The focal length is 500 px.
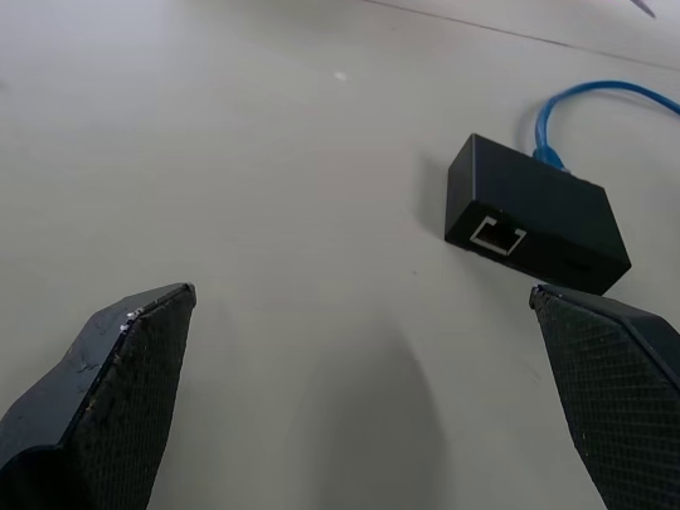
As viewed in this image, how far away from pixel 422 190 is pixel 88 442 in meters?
0.151

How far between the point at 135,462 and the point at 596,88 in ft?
1.146

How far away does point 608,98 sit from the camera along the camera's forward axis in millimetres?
321

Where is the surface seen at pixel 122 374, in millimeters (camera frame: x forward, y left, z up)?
(67, 30, -16)

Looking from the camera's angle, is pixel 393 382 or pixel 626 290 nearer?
pixel 393 382

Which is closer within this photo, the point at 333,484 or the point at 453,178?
the point at 333,484

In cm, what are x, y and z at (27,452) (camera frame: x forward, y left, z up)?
(5.4, 3.5, -2.2)

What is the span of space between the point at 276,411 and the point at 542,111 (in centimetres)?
22.1

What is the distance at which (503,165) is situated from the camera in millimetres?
183

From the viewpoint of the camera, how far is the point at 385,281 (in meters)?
0.150

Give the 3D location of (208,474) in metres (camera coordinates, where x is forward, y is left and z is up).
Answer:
(0.093, 0.025, -0.042)

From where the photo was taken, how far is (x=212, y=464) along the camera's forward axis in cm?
9.5

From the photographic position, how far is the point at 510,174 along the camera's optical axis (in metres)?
0.181

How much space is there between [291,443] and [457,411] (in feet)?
0.148

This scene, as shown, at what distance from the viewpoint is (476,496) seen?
11.2cm

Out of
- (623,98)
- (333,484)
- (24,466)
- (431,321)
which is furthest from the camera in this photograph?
(623,98)

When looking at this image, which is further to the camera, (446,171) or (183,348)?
(446,171)

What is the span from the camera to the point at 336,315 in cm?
13.4

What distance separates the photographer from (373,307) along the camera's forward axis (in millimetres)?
141

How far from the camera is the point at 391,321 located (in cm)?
14.0

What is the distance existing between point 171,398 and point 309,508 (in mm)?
38

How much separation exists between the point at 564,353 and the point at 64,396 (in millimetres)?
82

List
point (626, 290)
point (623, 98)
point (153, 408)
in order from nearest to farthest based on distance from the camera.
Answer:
point (153, 408) → point (626, 290) → point (623, 98)
